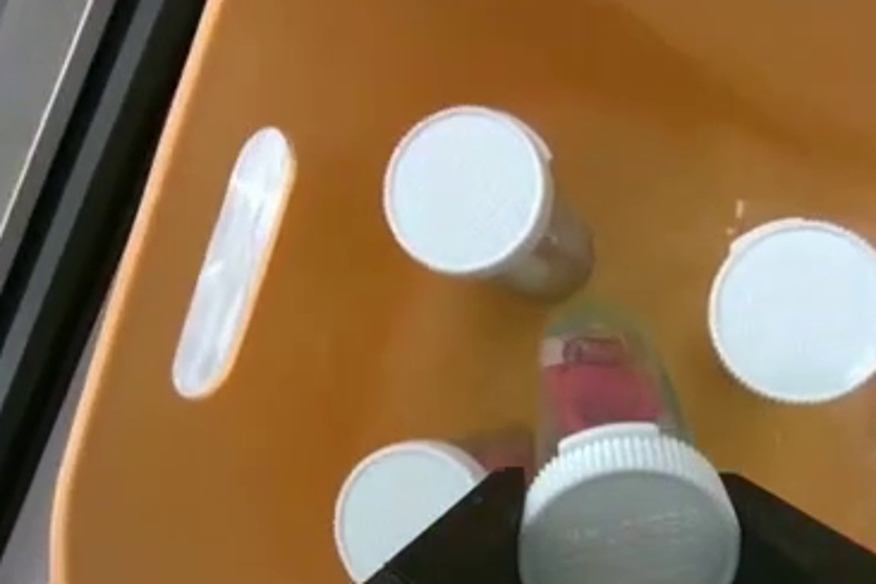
Q1. For someone facing the camera, would it be right to tell them the white ribbed cap seen at (465, 178) is on their right compared to the round white cap seen at (630, 530)?
A1. Yes

Q2. If a bug swapped left and right in a detector, which object would it wrongly call the right one, the round white cap seen at (630, 530) or the white ribbed cap seen at (465, 178)?
A2. The white ribbed cap

